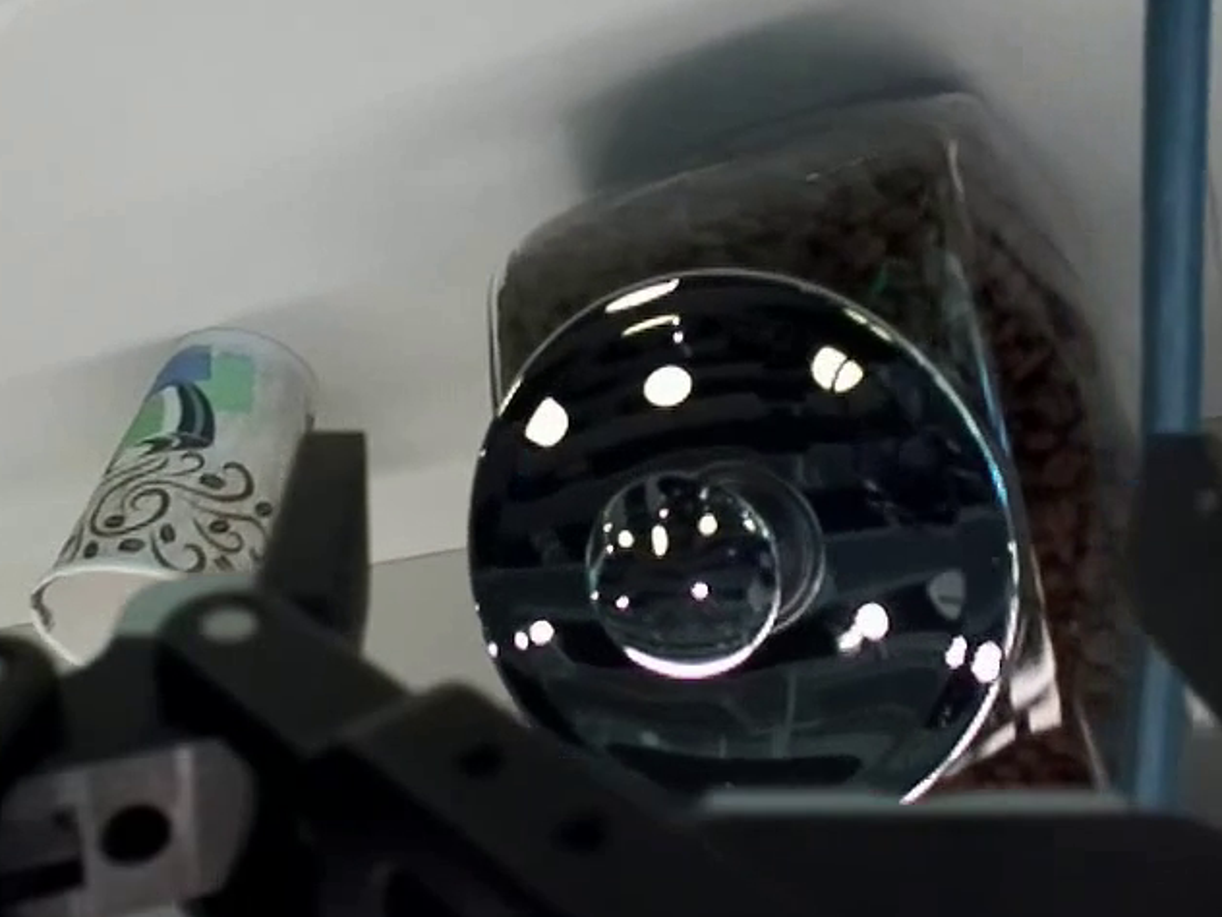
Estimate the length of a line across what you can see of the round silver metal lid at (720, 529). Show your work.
Real span ~ 12.2 cm
Edge pixels: (471, 521), (1014, 540)
Span in the image = sqrt((1014 - 471)**2 + (540 - 521)**2) = 543 px
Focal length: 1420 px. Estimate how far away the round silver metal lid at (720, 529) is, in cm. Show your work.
Depth = focal length * real span / span in the image = 1420 * 12.2 / 543 = 31.9 cm
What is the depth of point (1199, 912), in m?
0.086
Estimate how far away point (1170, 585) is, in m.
0.151
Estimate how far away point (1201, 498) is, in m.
0.144
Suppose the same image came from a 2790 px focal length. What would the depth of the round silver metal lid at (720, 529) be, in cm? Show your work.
Depth = focal length * real span / span in the image = 2790 * 12.2 / 543 = 62.7 cm
